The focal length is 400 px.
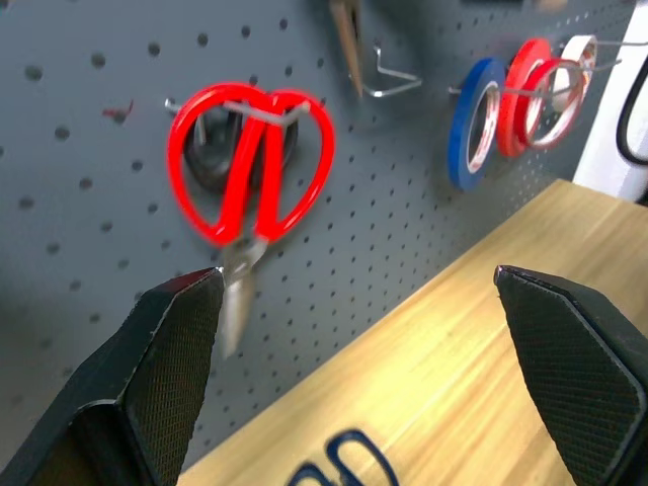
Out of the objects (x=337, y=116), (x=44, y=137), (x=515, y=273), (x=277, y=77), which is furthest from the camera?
(x=337, y=116)

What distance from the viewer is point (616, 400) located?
0.202 ft

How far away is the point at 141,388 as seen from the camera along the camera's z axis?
2.42 inches

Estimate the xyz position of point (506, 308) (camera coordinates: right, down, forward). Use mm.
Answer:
(47, 16, 101)

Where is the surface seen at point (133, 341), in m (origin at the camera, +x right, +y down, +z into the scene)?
(-0.032, 0.016, 0.066)

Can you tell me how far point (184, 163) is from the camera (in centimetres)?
20.6

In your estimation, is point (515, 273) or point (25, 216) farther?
point (25, 216)

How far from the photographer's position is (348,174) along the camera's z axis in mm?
297

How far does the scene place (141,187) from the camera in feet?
0.66

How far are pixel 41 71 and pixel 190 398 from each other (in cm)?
15.1

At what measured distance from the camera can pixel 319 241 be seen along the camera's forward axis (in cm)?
31.0

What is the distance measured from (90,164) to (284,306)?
0.585 feet

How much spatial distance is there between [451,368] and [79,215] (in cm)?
33.3

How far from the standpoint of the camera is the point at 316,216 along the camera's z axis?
29.3 centimetres

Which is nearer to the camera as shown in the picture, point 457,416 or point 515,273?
point 515,273

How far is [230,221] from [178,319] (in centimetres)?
14.7

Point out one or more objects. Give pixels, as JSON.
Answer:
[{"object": "blue roll", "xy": [473, 122]}]

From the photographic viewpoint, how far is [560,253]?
1.632 ft
